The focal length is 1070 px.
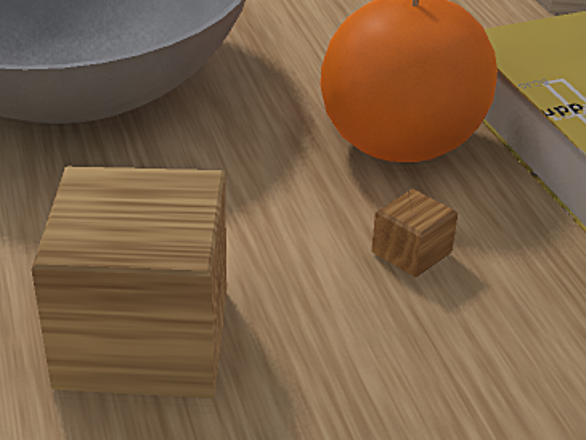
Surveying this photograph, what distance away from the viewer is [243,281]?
1.345ft

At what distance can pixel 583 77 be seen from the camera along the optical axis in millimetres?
475

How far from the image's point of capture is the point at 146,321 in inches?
13.34

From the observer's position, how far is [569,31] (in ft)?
1.67

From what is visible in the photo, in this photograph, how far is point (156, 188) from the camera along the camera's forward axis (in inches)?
14.19

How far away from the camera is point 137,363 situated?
35.0 cm

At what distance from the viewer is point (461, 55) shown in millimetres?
437

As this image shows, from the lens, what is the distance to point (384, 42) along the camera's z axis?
17.14 inches
